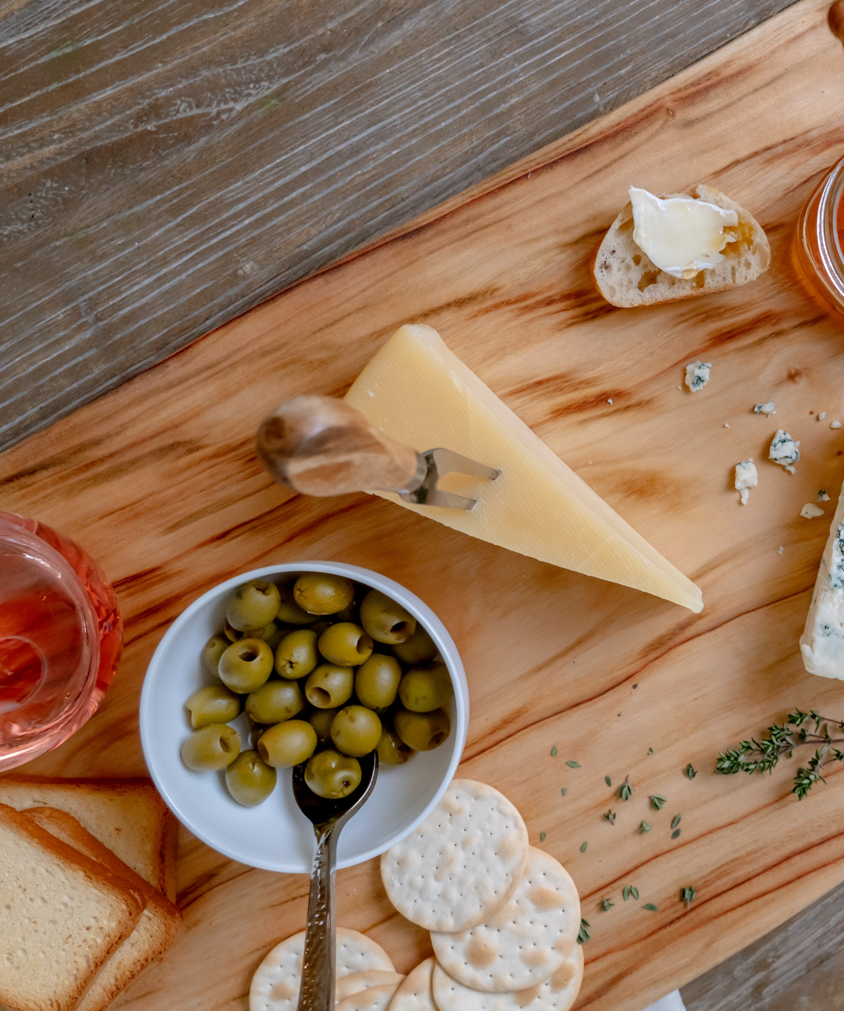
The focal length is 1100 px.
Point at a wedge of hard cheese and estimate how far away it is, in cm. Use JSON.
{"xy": [525, 462], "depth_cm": 41.9}
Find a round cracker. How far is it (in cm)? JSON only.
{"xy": [458, 861], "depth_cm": 45.4}
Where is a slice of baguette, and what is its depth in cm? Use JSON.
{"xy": [660, 286], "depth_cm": 44.1}
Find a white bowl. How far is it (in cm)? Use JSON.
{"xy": [280, 813], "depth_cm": 42.8}
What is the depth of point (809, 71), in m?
0.443
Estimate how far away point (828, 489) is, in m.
0.454
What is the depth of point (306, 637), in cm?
42.0
